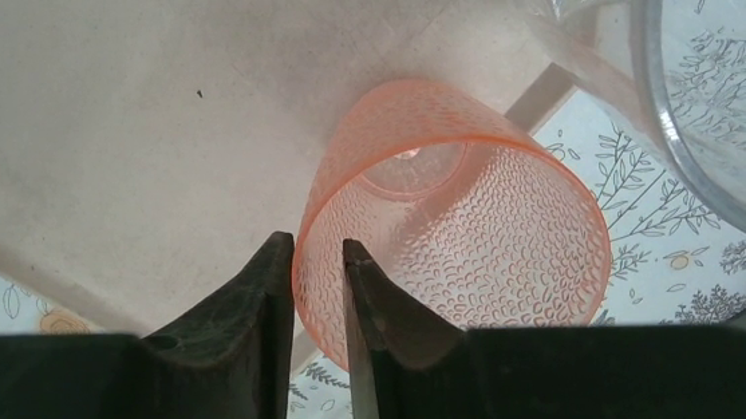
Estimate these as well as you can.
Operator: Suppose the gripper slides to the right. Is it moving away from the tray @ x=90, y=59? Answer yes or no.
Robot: yes
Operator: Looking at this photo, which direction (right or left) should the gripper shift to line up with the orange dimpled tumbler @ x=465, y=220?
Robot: right
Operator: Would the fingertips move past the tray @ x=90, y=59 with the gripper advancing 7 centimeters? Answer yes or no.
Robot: no
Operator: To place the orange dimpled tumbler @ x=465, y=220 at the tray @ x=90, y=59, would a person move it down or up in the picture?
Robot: up
